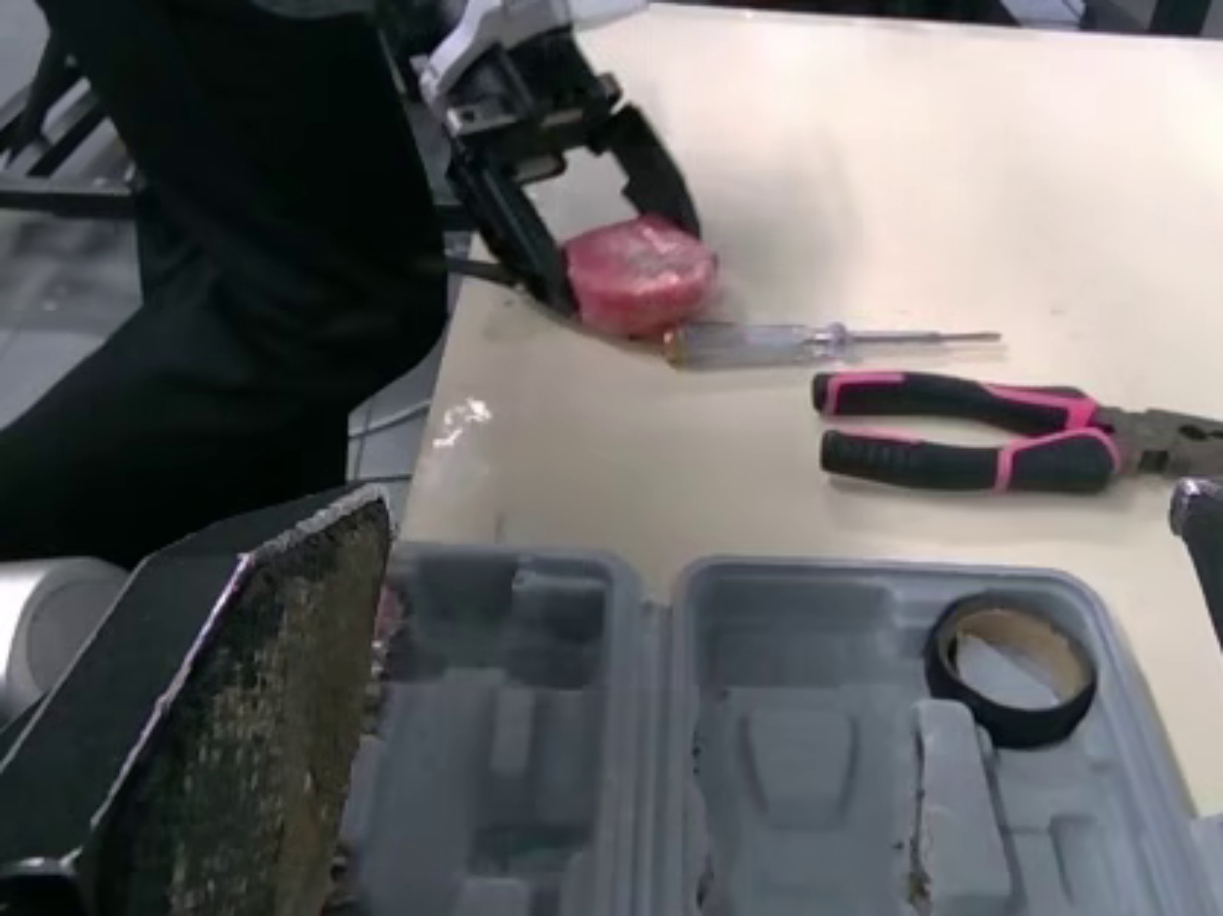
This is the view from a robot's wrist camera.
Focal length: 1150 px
How far does the tape roll located at (1005,627) sit from the thin screwdriver located at (697,346)? In cm, please. Round it. Format: JSON
=> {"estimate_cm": 16}
Determine the physical width of the tape roll. In cm, please. Round it. Format: JSON
=> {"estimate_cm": 4}
